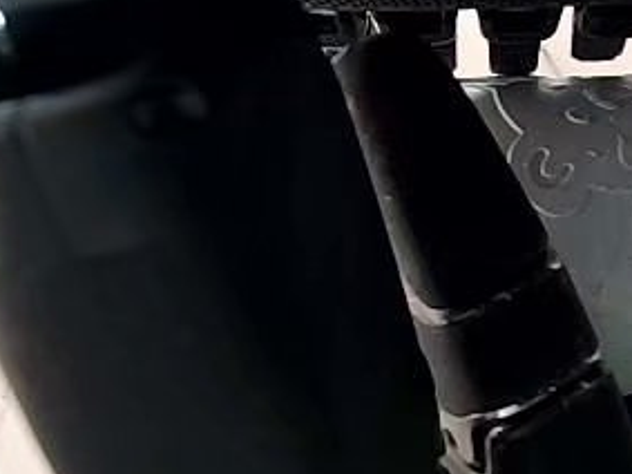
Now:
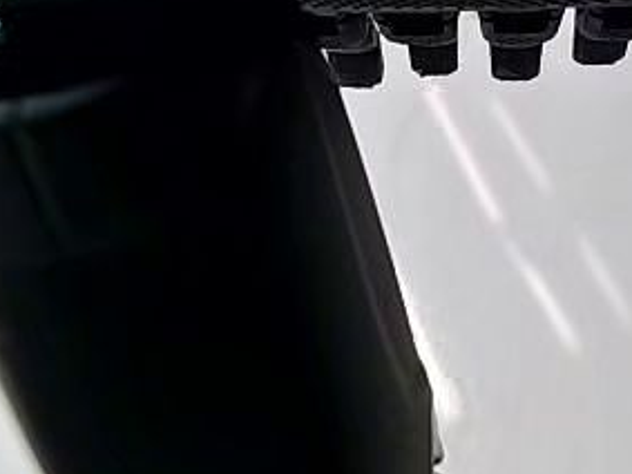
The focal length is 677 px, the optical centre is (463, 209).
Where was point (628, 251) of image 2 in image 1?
hidden
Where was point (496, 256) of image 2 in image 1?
hidden
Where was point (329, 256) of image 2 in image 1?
on the gripper
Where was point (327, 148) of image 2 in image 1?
on the gripper
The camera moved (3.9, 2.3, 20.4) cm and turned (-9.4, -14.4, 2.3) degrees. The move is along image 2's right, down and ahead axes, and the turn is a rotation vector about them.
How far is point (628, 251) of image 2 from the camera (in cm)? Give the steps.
Match in image 1: hidden, so can't triangulate
Estimated depth ≈ 62.4 cm
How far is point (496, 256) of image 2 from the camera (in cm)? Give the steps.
Match in image 1: hidden, so can't triangulate
Estimated depth ≈ 69.0 cm
